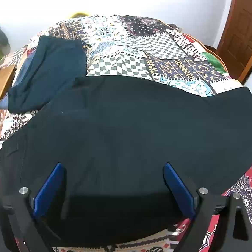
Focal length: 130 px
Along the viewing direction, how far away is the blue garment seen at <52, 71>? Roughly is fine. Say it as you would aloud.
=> Three hundred thirty-five millimetres
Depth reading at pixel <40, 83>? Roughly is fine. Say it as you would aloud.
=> Three hundred eight millimetres
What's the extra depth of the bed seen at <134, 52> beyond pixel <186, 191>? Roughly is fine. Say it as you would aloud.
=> Two hundred seventy millimetres
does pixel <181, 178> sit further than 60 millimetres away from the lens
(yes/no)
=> Yes
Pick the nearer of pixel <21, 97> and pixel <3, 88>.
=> Pixel <21, 97>
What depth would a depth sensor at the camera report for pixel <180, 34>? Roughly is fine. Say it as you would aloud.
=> Four hundred seventy-nine millimetres
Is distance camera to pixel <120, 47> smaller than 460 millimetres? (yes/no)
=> Yes
